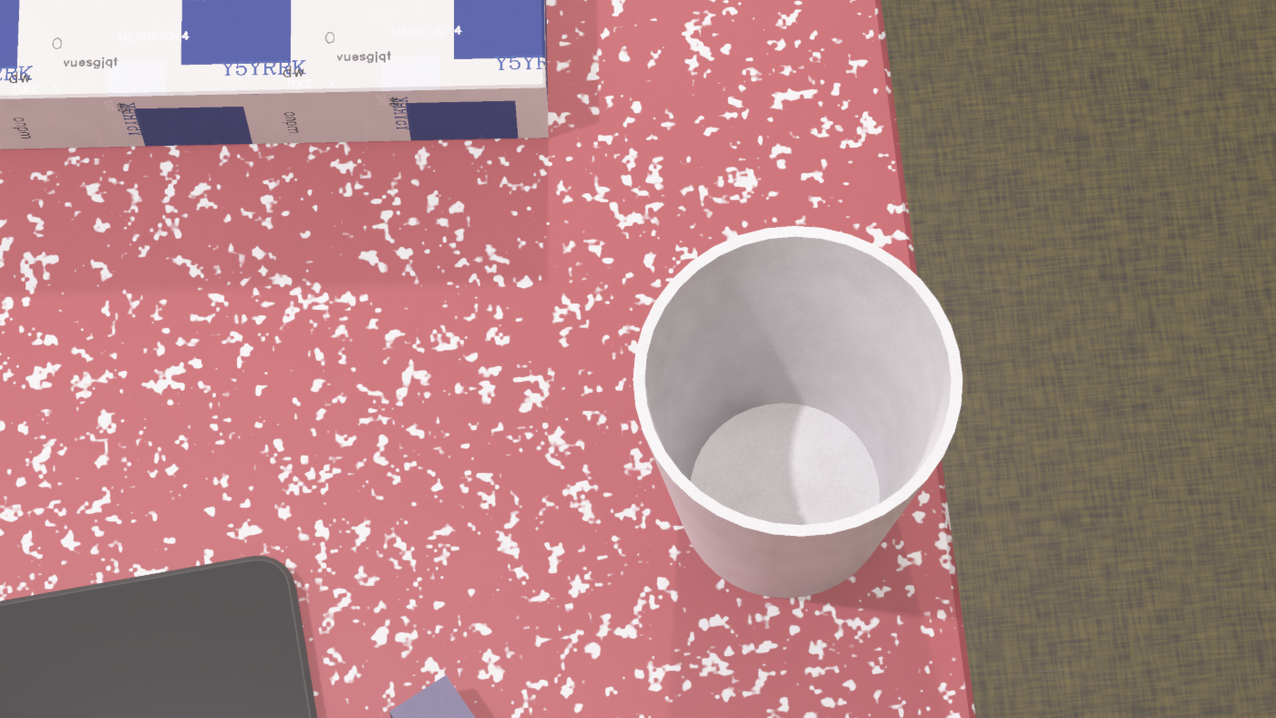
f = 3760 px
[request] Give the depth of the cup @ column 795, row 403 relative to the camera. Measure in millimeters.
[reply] 1077
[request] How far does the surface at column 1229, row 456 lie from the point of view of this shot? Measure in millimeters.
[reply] 2052
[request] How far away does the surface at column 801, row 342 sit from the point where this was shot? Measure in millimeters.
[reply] 1043
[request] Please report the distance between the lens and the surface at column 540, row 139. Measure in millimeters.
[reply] 1110
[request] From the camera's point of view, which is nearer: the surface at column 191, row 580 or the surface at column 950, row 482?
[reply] surface at column 191, row 580
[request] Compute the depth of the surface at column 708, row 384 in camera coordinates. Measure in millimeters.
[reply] 1047
